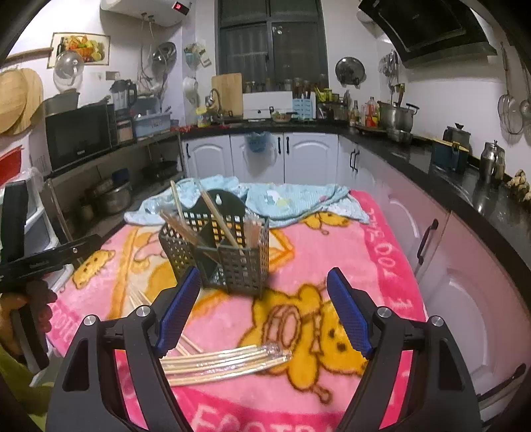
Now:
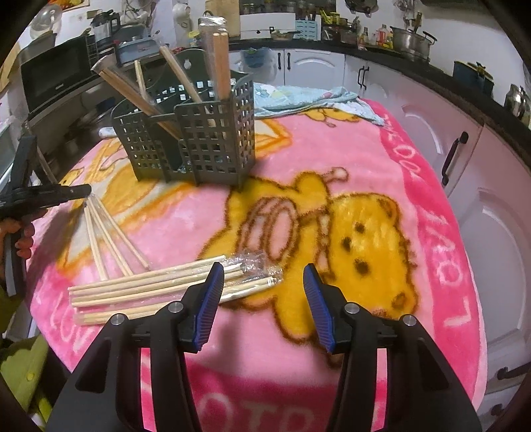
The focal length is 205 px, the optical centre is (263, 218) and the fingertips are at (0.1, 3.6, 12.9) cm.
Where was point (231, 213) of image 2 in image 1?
[256, 316]
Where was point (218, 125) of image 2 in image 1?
[248, 262]
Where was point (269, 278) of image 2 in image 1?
[284, 357]
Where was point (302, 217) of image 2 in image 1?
[303, 318]
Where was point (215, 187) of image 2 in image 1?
[243, 296]
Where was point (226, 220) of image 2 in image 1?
[253, 321]
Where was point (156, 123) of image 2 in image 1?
[200, 251]
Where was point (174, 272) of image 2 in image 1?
[222, 354]
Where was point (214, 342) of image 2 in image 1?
[252, 394]
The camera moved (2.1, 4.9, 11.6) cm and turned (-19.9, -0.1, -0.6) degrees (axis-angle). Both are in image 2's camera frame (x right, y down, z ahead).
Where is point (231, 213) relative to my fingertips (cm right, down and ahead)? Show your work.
In image 1: (256, 316)
Lens distortion: small
Without the rotation = (256, 316) rotated by (19.9, 0.1, 0.6) degrees = (256, 238)
Disparity in x = 256 - 231 = 25 px
Pixels from centre = 256 - 263 = -7 px
Depth = (focal length · move right - pixels from centre · move ahead) / disparity = (205 · 2.1 - (-7) · 11.6) / 25 = (430.5 - (-81.2)) / 25 = 511.7 / 25 = 20.5 cm
Right of the camera = (x - centre x) · depth / focal length = (231 - 263) · 20.5 / 205 = -3.2 cm
Down from the camera = (y - centre y) · depth / focal length = (213 - 218) · 20.5 / 205 = -0.5 cm
From the fingertips = (right, down, depth) - fingertips = (-3.2, -0.5, 20.5) - (0.1, 3.6, 12.9) = (-3.3, -4.1, 7.6) cm
Between the fingers? no
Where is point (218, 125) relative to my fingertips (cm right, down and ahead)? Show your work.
In image 1: (248, 262)
Lens distortion: too large to triangulate
Depth ≈ 17.7 cm
Right of the camera ≈ -4.3 cm
Down from the camera ≈ -8.8 cm
From the fingertips = (right, down, depth) - fingertips = (-4.3, -8.8, 17.7) - (0.1, 3.6, 12.9) = (-4.4, -12.4, 4.8) cm
Between the fingers? no
